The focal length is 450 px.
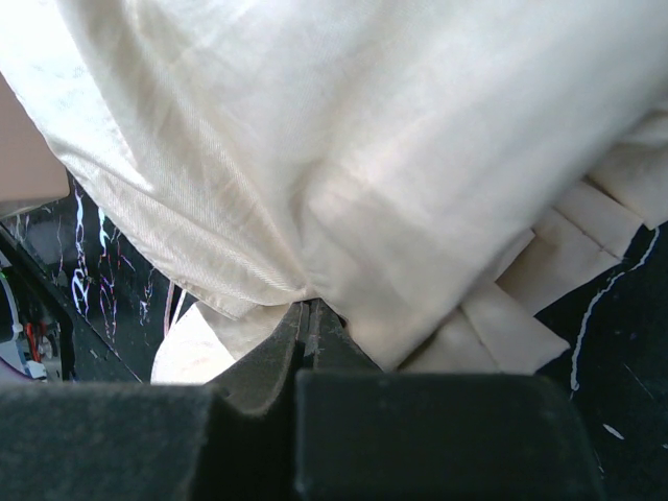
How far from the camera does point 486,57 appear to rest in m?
0.091

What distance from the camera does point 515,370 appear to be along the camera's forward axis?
10.8 centimetres

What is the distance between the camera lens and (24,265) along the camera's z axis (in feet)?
1.315

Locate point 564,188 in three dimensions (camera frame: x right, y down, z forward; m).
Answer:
(0.047, -0.013, 0.092)

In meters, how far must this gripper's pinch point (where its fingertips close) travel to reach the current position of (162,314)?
0.120

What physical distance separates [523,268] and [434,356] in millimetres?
31

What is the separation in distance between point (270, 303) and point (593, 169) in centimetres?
9.7

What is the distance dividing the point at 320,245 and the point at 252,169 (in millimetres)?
33

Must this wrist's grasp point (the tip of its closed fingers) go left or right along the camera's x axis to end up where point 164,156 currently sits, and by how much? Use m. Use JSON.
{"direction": "left", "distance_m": 0.049}

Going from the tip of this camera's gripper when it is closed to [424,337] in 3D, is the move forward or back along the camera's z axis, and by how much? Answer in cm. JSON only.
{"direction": "back", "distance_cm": 3.6}

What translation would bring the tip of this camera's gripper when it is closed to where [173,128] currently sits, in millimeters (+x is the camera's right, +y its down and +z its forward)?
(-45, -59, 0)

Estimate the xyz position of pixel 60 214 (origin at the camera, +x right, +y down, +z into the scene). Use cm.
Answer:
(-19.1, -2.5, 31.4)

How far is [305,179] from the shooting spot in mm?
126

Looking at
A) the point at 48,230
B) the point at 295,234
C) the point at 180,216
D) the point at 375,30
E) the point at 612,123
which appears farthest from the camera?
the point at 48,230

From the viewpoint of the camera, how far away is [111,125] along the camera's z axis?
0.156 meters

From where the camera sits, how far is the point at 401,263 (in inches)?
4.44

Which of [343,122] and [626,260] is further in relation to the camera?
[343,122]

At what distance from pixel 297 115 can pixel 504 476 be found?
0.353ft

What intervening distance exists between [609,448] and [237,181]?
0.122m

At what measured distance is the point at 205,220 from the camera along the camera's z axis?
149 mm

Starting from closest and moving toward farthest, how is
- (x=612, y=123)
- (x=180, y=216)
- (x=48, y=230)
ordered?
1. (x=612, y=123)
2. (x=180, y=216)
3. (x=48, y=230)

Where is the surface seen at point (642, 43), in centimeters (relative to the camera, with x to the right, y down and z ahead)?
(5.2, -3.5, 7.5)

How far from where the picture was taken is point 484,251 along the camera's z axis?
101 millimetres

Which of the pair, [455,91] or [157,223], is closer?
[455,91]

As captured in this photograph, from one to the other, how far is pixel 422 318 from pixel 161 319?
0.169 metres

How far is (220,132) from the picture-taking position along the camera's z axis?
14.0 centimetres
